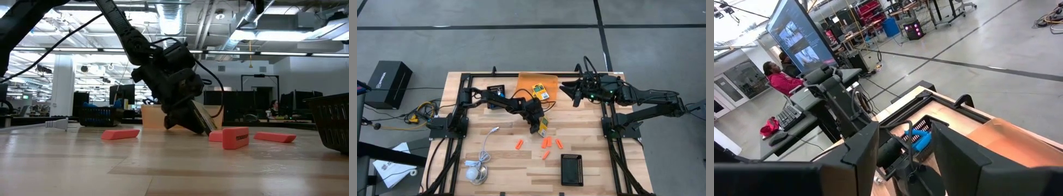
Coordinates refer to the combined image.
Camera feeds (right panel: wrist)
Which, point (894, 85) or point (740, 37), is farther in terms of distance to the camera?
point (740, 37)

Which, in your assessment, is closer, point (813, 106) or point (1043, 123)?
point (813, 106)

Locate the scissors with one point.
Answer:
[918, 138]

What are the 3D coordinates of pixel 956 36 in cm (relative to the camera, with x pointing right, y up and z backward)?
(143.9, 131.0, -369.7)

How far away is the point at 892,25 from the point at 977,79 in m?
3.809

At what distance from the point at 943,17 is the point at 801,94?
4.619 meters

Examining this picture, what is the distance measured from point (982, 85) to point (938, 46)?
187.1 cm

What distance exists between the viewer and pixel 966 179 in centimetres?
6.6

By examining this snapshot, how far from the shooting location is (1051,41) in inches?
85.99

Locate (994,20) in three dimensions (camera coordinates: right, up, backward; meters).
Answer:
(2.096, 1.541, -3.476)

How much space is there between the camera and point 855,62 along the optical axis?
3.890 metres

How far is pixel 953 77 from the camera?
251.8 centimetres

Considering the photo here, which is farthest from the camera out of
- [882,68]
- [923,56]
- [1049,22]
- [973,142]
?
[882,68]

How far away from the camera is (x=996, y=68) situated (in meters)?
2.249

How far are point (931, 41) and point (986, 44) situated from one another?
1.472m

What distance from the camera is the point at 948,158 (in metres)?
0.080

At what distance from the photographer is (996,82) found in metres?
2.036

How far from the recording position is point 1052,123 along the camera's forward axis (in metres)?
1.375
